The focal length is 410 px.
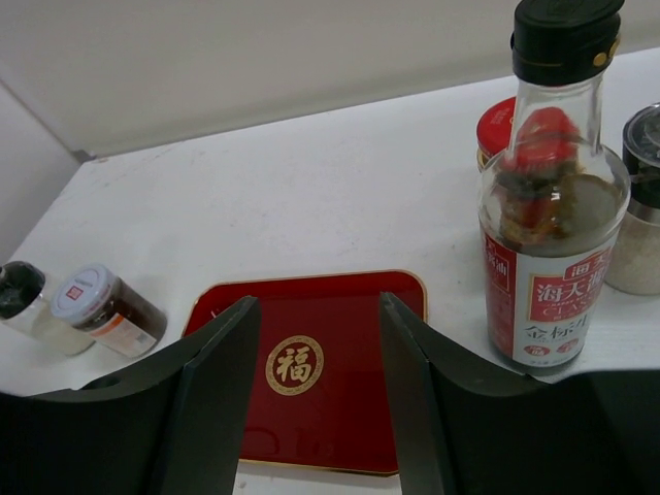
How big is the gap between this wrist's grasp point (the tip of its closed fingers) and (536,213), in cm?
10.5

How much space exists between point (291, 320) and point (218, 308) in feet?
0.290

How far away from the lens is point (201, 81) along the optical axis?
637 mm

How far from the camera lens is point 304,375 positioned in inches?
13.82

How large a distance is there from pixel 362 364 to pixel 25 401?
0.315 metres

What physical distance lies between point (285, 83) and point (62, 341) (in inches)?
17.91

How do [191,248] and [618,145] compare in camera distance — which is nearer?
[618,145]

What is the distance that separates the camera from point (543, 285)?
0.199 metres

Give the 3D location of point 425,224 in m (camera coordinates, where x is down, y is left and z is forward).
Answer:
(-0.027, -0.095, 0.412)

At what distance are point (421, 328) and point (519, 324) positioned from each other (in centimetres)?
16.1

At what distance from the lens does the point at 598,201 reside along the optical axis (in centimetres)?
17.0

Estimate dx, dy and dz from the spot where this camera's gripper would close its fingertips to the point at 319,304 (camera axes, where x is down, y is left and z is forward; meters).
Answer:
(0.032, 0.007, 0.244)

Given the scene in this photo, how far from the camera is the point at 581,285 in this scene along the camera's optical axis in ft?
0.653

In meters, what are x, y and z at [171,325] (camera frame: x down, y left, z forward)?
(0.081, 0.175, 0.441)

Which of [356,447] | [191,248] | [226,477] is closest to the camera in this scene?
[226,477]

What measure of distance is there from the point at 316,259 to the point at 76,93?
58.3 cm

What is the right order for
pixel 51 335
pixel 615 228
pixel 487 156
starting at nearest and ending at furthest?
1. pixel 615 228
2. pixel 487 156
3. pixel 51 335

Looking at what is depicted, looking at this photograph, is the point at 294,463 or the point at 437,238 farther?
the point at 437,238

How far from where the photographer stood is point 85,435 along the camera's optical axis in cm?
4.9

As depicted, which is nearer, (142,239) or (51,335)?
(51,335)

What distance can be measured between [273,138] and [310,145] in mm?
76

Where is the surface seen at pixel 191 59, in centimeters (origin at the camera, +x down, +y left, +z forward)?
(-29.0, 21.2, 60.8)

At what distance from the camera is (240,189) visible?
21.72 inches

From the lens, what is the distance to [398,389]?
101 millimetres

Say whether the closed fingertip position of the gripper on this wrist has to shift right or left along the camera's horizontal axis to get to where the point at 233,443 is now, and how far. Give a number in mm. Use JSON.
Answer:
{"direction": "left", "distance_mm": 21}

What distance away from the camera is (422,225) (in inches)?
16.23

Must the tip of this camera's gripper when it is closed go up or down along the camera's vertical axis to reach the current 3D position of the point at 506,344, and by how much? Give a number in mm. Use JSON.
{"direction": "down", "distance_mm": 44}
